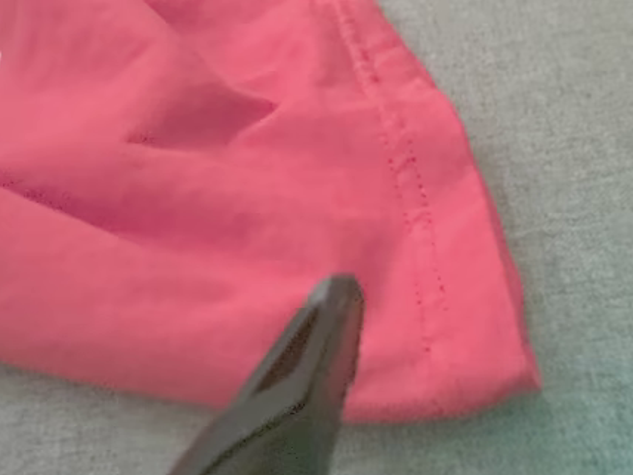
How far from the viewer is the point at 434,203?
0.490ft

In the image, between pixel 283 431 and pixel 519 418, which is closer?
pixel 283 431

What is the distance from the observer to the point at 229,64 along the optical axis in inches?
7.78

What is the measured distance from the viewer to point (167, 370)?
5.52 inches

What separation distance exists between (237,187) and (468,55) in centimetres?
7.9

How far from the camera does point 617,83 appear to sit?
0.174 m

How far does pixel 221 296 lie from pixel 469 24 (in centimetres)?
11.3

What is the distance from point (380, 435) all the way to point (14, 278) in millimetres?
75

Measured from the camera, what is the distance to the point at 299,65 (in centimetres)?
18.4

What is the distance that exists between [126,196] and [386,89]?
0.062 metres

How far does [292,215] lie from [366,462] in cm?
5.0

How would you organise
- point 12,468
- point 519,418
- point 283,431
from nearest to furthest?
point 283,431, point 519,418, point 12,468

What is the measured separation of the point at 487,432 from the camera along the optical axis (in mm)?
127

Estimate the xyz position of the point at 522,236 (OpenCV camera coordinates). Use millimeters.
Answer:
(43, 0, 151)

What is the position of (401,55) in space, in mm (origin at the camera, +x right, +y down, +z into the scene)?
(22, -47, 190)

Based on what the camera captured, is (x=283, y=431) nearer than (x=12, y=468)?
Yes

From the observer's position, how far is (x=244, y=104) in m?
0.176

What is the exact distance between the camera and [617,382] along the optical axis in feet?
0.409

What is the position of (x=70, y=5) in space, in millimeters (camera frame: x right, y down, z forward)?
(-60, -58, 201)

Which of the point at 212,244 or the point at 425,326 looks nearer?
the point at 425,326

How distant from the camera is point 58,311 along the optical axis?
0.487ft

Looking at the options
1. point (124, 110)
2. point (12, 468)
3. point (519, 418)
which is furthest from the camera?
point (124, 110)

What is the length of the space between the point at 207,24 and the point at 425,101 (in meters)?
0.073
